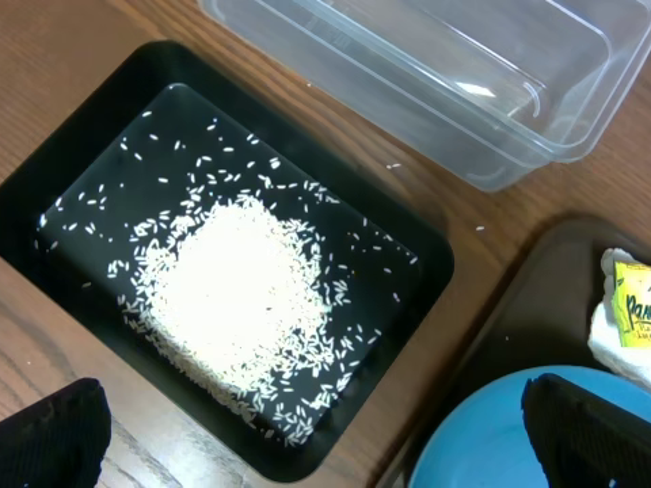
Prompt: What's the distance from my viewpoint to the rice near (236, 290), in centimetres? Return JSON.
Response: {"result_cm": 31.4}

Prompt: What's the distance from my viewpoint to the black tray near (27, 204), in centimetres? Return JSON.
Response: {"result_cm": 30.1}

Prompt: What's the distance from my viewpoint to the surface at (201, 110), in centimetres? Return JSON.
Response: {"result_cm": 34.1}

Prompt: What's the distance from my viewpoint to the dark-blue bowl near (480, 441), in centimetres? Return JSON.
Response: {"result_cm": 29.3}

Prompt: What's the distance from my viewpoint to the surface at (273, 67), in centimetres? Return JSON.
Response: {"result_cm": 35.8}

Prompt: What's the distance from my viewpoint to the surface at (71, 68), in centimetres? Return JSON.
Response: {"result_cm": 34.5}

